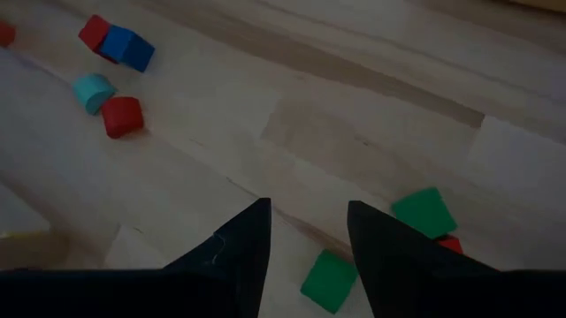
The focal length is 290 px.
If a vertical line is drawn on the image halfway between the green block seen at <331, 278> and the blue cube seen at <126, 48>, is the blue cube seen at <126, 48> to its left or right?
left
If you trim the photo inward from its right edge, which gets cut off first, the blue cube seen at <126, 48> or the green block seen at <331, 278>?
the green block
